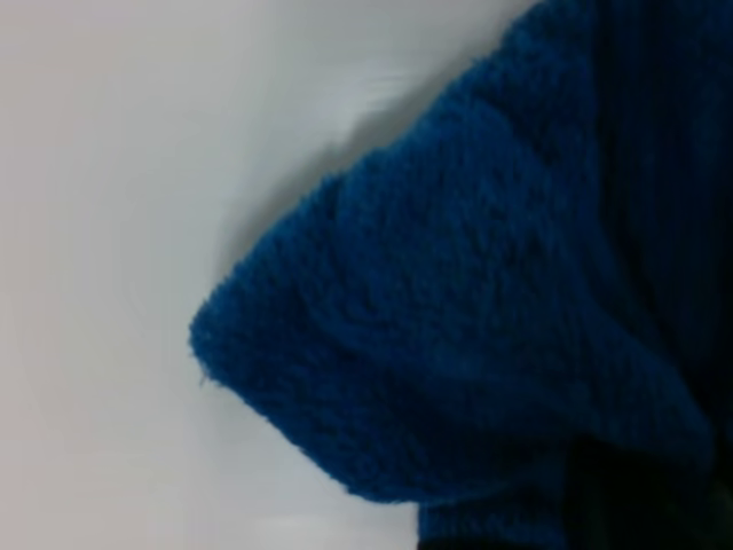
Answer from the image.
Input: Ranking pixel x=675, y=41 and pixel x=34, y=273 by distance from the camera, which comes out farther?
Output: Pixel x=34, y=273.
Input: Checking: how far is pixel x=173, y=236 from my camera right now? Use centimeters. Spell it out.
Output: Fourteen centimetres.
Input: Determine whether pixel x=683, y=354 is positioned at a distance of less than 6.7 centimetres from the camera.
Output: No.
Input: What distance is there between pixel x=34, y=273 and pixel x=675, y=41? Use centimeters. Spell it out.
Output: Twelve centimetres.
